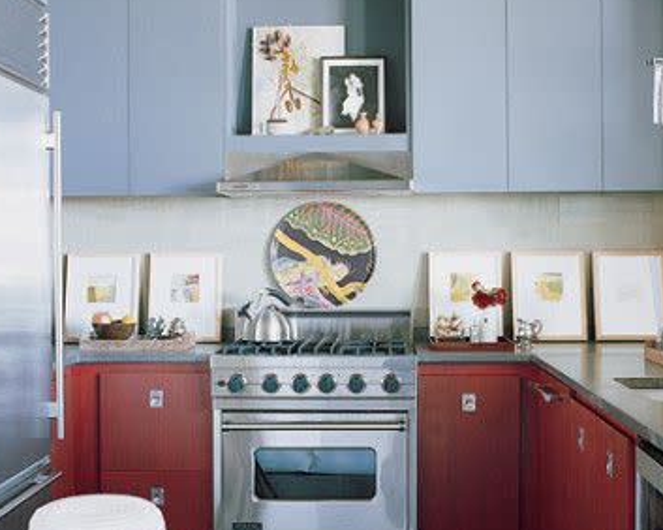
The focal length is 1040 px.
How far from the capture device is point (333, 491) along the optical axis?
12.8ft

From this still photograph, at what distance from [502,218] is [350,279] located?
715 mm

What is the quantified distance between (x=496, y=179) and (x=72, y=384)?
1.85 metres

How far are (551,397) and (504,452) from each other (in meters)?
0.61

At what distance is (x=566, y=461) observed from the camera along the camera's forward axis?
324 centimetres

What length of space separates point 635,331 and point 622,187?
0.63m

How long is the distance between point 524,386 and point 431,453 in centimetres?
44

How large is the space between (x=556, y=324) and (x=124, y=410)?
1820mm

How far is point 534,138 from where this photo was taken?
418 centimetres

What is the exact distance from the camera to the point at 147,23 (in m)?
4.23

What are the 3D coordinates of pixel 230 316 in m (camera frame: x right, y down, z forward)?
(-0.44, 0.23, 4.57)

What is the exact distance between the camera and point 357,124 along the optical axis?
432 cm

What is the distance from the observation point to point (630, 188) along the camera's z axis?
164 inches

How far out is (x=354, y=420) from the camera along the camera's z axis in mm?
3882

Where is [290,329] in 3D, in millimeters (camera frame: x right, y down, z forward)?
(-170, 267, 4286)

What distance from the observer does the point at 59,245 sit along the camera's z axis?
3.18 meters

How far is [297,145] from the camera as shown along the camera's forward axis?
13.8 feet

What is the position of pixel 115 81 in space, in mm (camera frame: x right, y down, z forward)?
(-872, -739, 4245)
